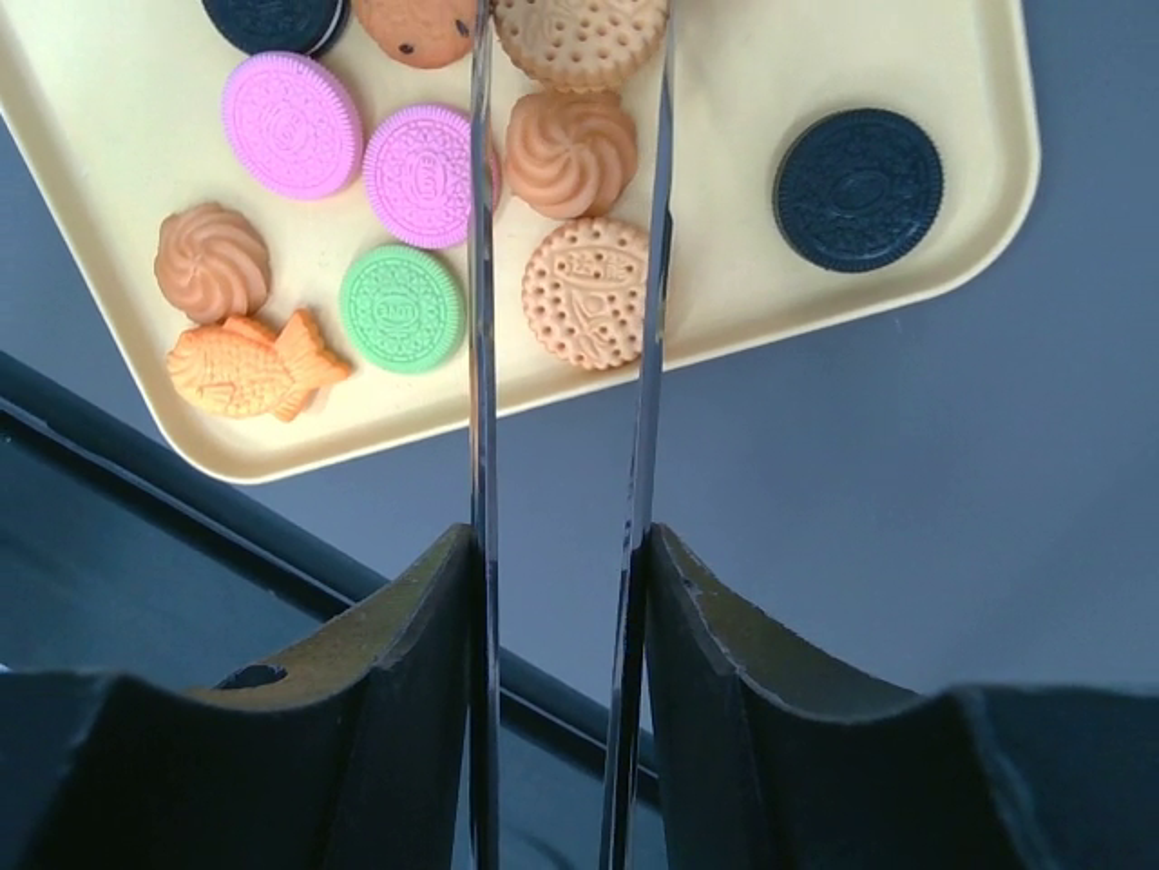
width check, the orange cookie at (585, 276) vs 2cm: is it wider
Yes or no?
Yes.
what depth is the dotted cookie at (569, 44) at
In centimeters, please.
19.5cm.
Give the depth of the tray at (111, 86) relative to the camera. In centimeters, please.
24.2cm.
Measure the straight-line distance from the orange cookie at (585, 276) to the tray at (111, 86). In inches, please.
7.0in.
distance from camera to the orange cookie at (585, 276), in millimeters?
226mm.
